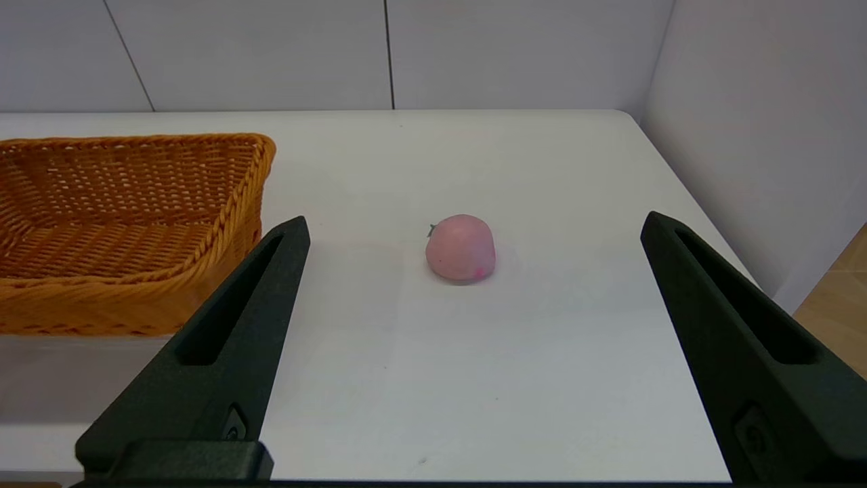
To grasp the peach, what opening width is needed? Answer: Best guess: 6.3 cm.
Along the viewing direction, how far away is the basket? Answer: 47.1 cm from the camera.
Between the peach at (460,247) and the basket at (135,224), what's the distance? Answer: About 36.1 cm apart.
